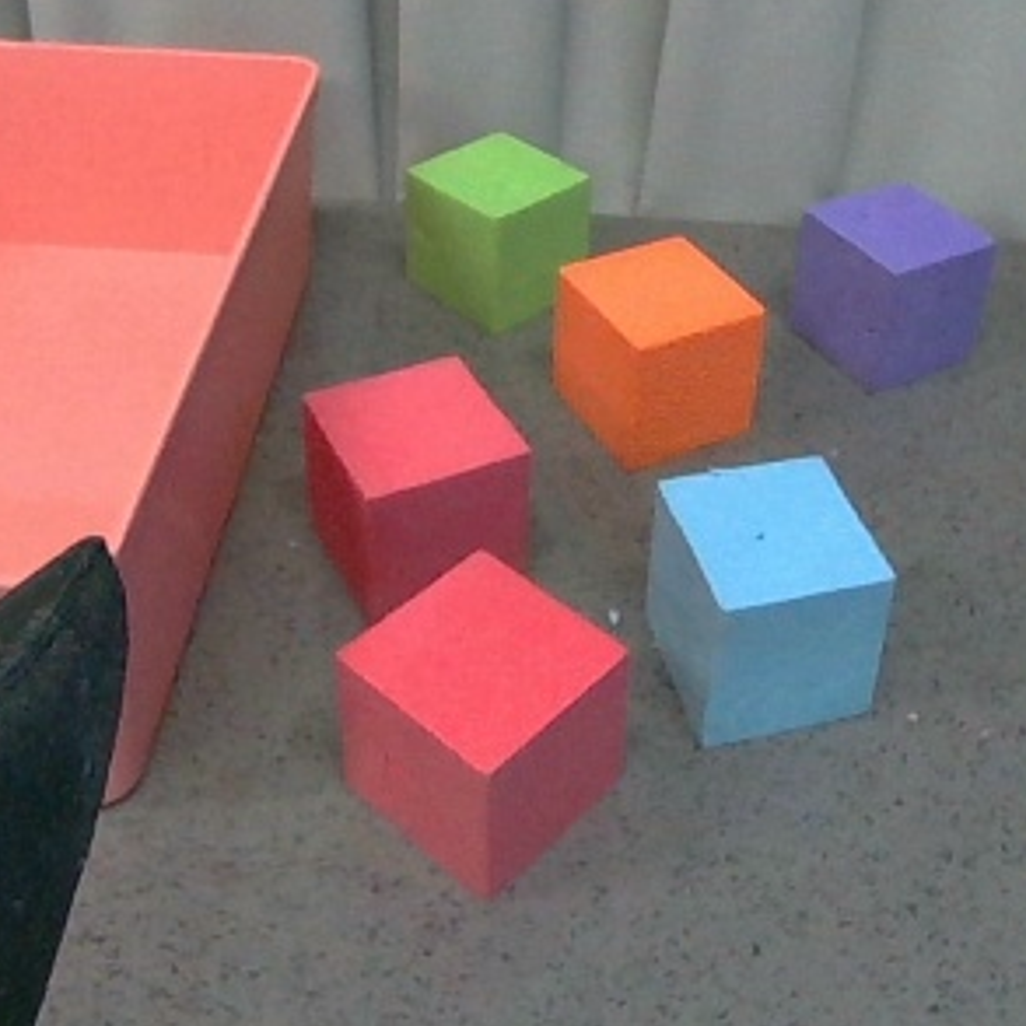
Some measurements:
Input: Is the width of the purple cube near (x=894, y=274) over 10 cm? (yes/no)
Output: no
Input: In this wrist-camera shot, is the resting block near (x=495, y=211) to the right or the left of the purple cube near (x=894, y=274)?
Output: left
